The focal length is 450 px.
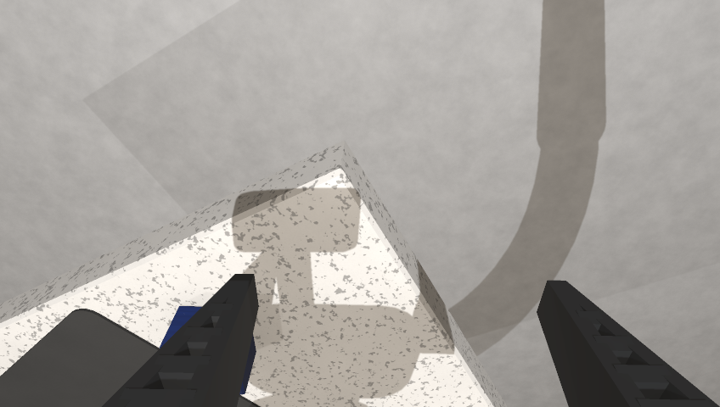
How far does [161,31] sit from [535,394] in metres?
1.738

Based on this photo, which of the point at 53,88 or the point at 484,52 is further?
the point at 53,88

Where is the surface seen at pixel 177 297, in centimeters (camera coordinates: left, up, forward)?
(9.1, -4.6, 22.1)

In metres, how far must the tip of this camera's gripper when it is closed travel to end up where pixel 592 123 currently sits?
1.138

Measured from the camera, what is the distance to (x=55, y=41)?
3.293 feet

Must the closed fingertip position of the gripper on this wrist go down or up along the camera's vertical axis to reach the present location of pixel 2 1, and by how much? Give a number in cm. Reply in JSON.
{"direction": "up", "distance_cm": 45.6}

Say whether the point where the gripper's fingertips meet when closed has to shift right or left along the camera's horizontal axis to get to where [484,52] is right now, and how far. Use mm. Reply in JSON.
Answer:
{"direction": "right", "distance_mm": 267}

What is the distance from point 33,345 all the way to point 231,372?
0.751 feet

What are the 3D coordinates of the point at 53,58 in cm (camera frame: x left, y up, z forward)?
(70.4, 33.5, 102.5)

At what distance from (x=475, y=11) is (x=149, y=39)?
71.7cm

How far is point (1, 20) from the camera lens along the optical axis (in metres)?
0.981

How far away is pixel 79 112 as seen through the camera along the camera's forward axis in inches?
43.31

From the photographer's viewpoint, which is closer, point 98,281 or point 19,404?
point 98,281

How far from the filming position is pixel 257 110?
3.555 feet

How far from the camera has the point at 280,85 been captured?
1.046 meters

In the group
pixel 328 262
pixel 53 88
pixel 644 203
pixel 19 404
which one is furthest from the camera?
pixel 644 203

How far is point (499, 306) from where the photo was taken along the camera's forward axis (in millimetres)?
1446

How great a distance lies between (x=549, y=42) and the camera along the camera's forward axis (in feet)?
3.193

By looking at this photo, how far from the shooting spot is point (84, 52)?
3.330 feet

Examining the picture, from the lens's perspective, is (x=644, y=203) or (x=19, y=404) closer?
(x=19, y=404)

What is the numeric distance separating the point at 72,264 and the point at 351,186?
1.523 meters

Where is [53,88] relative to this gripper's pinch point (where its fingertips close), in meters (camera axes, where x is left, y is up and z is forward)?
(0.742, 0.297, 0.962)

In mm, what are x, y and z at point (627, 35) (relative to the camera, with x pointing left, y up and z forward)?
(-577, 363, 960)

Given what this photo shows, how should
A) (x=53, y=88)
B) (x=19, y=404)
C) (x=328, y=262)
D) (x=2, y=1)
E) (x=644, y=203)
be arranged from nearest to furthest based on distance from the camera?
(x=328, y=262) < (x=19, y=404) < (x=2, y=1) < (x=53, y=88) < (x=644, y=203)

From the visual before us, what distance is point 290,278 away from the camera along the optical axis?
211mm

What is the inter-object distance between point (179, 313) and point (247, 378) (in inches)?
1.86

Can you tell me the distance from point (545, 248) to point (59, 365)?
1.270 metres
